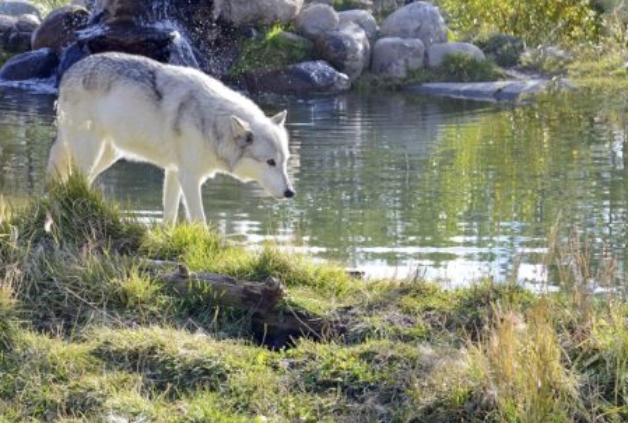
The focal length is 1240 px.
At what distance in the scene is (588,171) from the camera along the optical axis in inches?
490

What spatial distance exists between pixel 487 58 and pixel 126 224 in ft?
48.6

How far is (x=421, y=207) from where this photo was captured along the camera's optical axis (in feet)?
35.6

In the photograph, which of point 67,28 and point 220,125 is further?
point 67,28

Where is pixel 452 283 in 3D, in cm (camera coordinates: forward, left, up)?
(780, -87, -45)

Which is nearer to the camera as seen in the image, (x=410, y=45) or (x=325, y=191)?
(x=325, y=191)

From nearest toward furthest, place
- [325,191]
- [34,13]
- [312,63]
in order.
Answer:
[325,191] < [312,63] < [34,13]

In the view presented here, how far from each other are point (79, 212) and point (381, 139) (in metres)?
7.88

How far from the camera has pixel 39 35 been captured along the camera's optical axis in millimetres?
21441

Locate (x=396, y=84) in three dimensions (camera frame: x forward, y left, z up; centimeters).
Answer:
(2055, -137, 210)

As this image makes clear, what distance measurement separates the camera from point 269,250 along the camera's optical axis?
7.05 meters

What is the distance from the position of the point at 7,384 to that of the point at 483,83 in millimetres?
14912

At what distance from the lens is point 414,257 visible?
9081 millimetres

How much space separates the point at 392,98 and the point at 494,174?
22.8 ft

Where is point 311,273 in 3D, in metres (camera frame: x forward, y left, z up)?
(6.94, 0.02, -0.35)

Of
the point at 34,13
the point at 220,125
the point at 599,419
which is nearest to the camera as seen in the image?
the point at 599,419

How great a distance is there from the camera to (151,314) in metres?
6.38

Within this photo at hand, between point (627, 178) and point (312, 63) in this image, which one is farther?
point (312, 63)

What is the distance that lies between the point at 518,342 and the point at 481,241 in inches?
169

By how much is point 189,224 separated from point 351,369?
93.3 inches

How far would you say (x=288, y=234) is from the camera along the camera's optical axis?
31.8ft

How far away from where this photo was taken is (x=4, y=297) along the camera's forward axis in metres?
6.17

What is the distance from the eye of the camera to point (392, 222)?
10.3 meters
